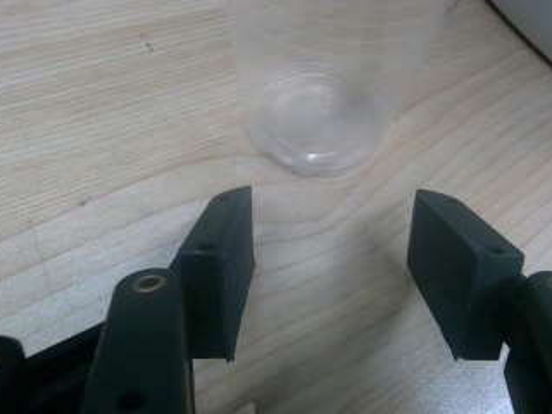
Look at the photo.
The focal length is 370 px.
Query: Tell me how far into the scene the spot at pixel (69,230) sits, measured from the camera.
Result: 112 mm
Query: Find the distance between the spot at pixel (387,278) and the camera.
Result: 107 mm
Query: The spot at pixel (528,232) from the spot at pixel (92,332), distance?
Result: 123 mm
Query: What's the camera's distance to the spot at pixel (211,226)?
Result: 78 mm
